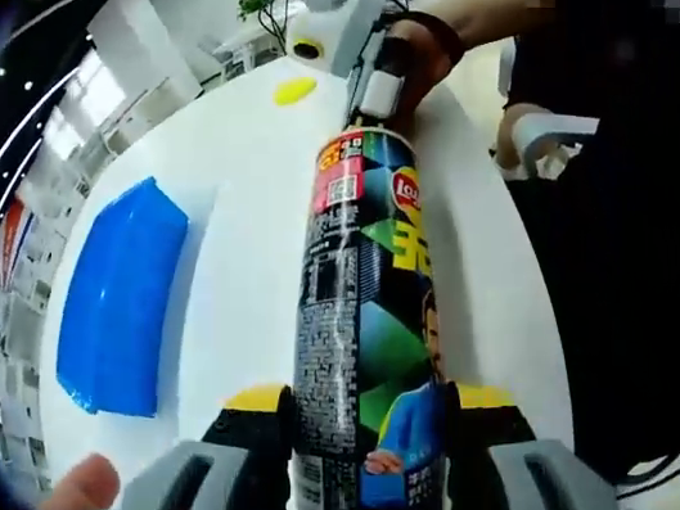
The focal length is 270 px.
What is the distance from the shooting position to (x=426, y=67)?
0.19 meters

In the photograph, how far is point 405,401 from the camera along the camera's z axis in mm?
77

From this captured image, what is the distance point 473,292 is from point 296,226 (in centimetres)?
14.3

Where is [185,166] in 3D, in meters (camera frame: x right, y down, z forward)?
(-0.249, -0.139, 0.367)

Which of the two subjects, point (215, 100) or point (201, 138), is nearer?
point (201, 138)

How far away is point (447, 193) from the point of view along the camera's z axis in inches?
7.41

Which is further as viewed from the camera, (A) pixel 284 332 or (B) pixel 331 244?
(A) pixel 284 332

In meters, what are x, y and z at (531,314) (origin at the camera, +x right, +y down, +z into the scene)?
(0.112, 0.036, 0.129)

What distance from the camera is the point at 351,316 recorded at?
91 millimetres

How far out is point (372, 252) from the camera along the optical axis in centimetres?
10.3

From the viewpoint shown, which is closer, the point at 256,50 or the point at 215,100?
the point at 215,100

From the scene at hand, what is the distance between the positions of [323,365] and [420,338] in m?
0.04

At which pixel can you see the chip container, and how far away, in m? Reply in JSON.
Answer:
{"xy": [366, 329], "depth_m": 0.088}

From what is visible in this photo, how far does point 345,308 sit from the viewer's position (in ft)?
0.31

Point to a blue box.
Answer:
[120,298]

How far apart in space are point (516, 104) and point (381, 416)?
2.299 feet

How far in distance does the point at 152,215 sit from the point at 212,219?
0.225 ft

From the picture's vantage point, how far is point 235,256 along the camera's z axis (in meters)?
0.23

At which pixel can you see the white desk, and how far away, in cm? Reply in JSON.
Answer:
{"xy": [244, 226], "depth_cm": 24.1}

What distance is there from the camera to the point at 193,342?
7.78 inches
